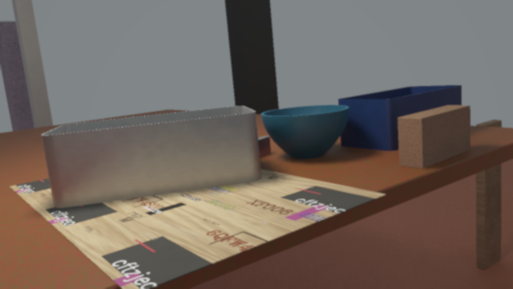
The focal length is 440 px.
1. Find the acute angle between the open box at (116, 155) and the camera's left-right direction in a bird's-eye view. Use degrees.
11 deg
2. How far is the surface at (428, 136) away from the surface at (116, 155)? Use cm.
44.8cm
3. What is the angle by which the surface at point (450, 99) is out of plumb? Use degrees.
0 deg
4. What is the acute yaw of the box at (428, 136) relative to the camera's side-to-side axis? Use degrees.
40 deg
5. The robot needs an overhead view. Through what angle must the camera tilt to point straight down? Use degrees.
80 deg
